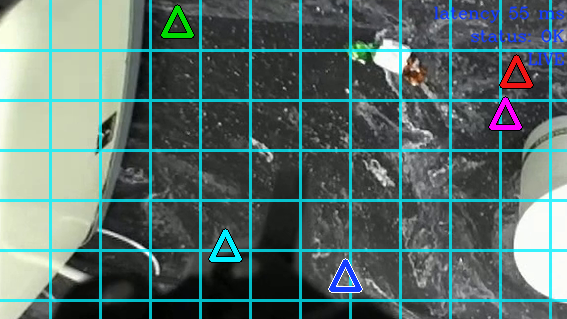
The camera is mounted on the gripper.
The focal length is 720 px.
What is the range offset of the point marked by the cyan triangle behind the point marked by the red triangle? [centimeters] 11.8 centimeters
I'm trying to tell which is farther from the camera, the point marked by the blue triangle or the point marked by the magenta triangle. The point marked by the blue triangle
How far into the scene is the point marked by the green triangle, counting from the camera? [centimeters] 50.5 centimeters
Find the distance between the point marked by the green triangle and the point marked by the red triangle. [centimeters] 23.6 centimeters
